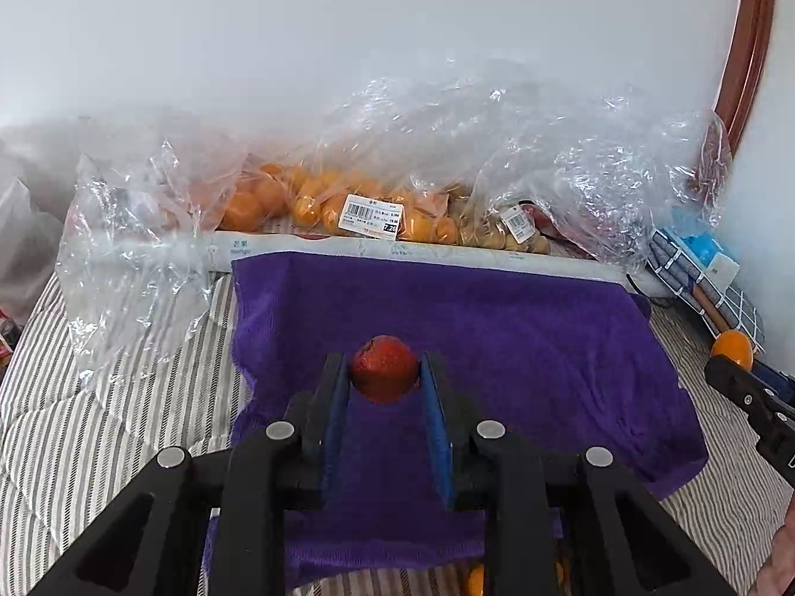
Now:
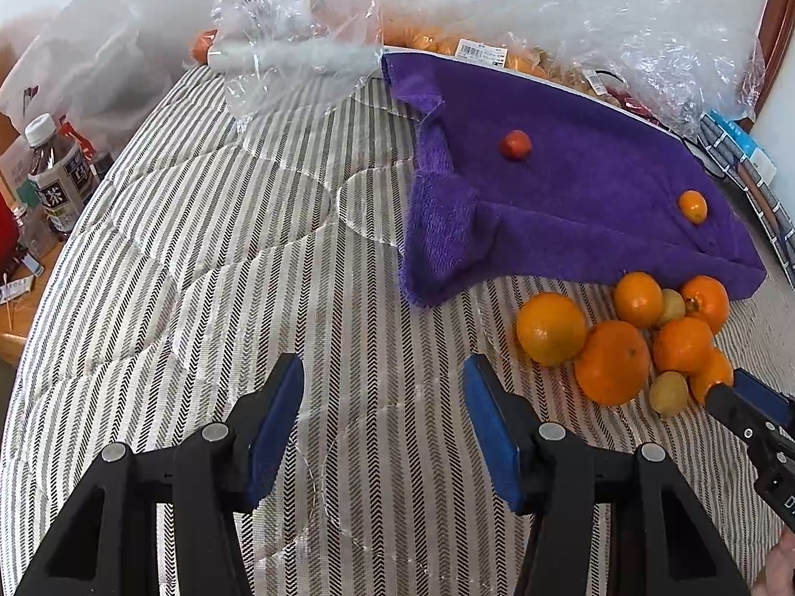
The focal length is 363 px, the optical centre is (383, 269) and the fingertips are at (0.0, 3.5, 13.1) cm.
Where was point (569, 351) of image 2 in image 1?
out of view
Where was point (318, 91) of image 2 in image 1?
[172, 307]
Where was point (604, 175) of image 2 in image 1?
[505, 382]
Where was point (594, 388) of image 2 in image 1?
out of view
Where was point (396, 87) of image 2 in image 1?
[242, 316]
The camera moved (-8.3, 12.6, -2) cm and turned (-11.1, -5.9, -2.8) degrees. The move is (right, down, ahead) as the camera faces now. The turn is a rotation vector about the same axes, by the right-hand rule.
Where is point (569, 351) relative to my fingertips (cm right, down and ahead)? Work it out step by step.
Same point in image 1: out of view, so can't triangulate
Depth by eye ≈ 14.3 cm
Right of the camera ≈ 8.3 cm
Down from the camera ≈ 3.7 cm
From the fingertips = (right, down, depth) - fingertips = (8.3, 3.7, 14.3) - (0.0, 3.5, 13.1) = (8.3, 0.2, 1.2) cm
Between the fingers? no
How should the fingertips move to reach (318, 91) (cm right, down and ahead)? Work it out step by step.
Same point in image 1: (172, 307)
Lens distortion: too large to triangulate
Depth by eye ≈ 25.8 cm
Right of the camera ≈ -5.1 cm
Down from the camera ≈ -14.0 cm
From the fingertips = (right, down, depth) - fingertips = (-5.1, -14.0, 25.8) - (0.0, 3.5, 13.1) = (-5.1, -17.5, 12.7) cm
Between the fingers? no
